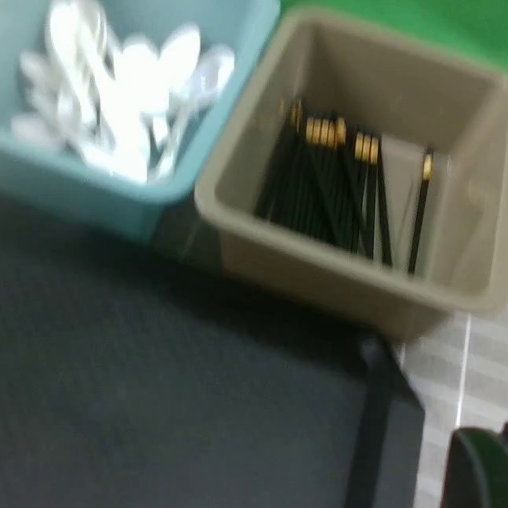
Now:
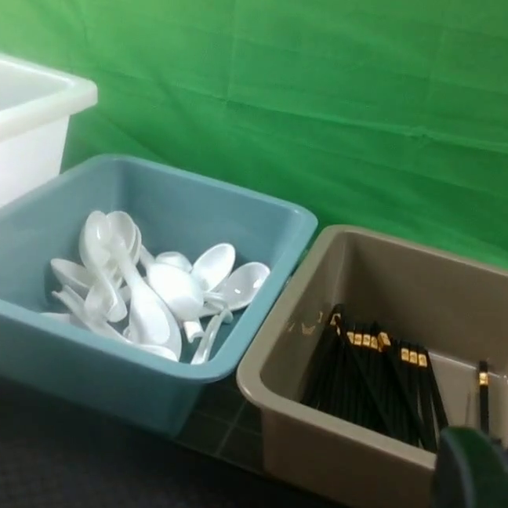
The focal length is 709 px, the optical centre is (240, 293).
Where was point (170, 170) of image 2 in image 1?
out of view
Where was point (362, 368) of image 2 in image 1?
[316, 168]
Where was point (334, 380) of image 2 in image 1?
[289, 180]
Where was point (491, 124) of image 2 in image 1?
out of view
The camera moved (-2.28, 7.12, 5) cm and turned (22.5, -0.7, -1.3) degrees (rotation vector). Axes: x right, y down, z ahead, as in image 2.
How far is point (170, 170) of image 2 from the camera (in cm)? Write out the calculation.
Match in image 1: out of view, so can't triangulate
Estimated depth ≈ 64.5 cm
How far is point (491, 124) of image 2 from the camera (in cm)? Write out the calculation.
Match in image 1: out of view, so can't triangulate
Estimated depth ≈ 58.6 cm
